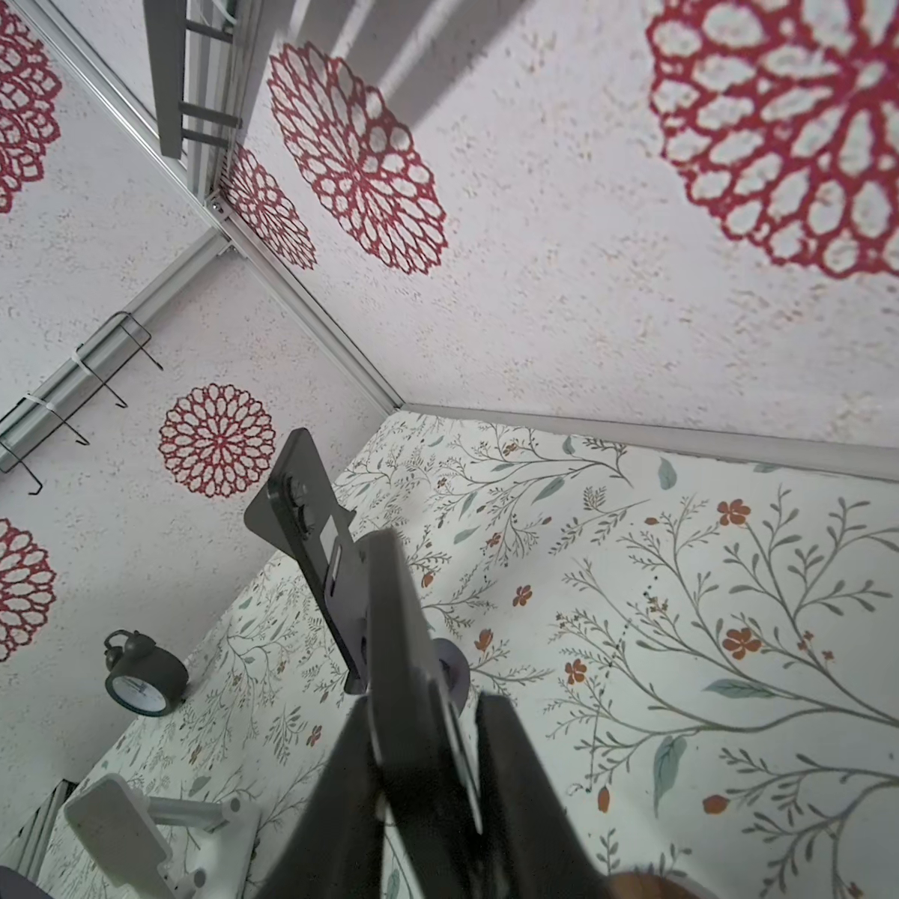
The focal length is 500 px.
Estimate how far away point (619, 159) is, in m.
0.275
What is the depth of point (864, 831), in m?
0.176
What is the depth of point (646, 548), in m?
0.318
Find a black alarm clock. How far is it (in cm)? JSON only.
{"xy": [147, 682], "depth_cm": 61.1}
